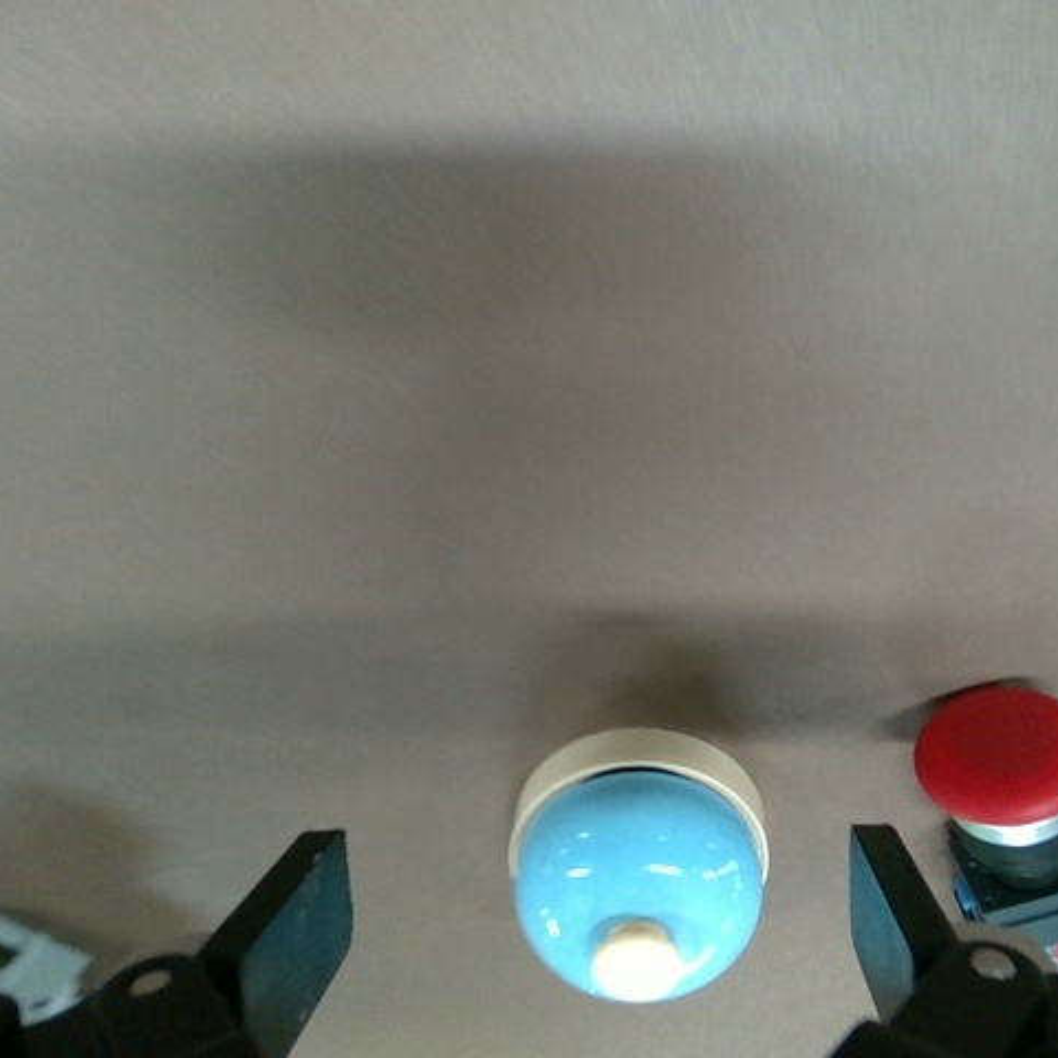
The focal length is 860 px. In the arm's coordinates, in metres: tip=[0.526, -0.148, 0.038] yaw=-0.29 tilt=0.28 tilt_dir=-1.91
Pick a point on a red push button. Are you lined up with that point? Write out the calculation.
Red push button: pixel (1010, 761)
Spot straight below the gripper: (610, 712)
Error right in the image ≈ 0.085 m
Error up in the image ≈ 0.005 m (as if seen from straight overhead; perspective puts the point's pixel below the landing spot)
Image right, in the arm's axes = (cos(yaw), sin(yaw)) = (cos(-0.29), sin(-0.29)) = (0.958, -0.286)
Image up, in the arm's axes = (-sin(yaw), cos(yaw)) = (0.286, 0.958)
Move = error right · image right + error up · image up = 0.085 · (0.958, -0.286) + 0.005 · (0.286, 0.958) = (0.083, -0.020) m
Goal = tip + move = (0.526, -0.148) + (0.083, -0.020) = (0.609, -0.168) m
Length of the move = √(0.083² + (-0.020)²) = 0.085 m
Lined up (within 0.02 m)? 0.085 ≥ 0.02, so no
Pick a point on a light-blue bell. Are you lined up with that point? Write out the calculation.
Light-blue bell: pixel (640, 865)
Spot straight below the gripper: (610, 712)
Error right in the image ≈ 0.007 m
Error up in the image ≈ -0.019 m
Image right, in the arm's axes = (cos(yaw), sin(yaw)) = (cos(-0.29), sin(-0.29)) = (0.958, -0.286)
Image up, in the arm's axes = (-sin(yaw), cos(yaw)) = (0.286, 0.958)
Move = error right · image right + error up · image up = 0.007 · (0.958, -0.286) + (-0.019) · (0.286, 0.958) = (0.001, -0.020) m
Goal = tip + move = (0.526, -0.148) + (0.001, -0.020) = (0.527, -0.168) m
Length of the move = √(0.001² + (-0.020)²) = 0.02002 m
Lined up (within 0.02 m)? 0.02002 ≥ 0.02, so no
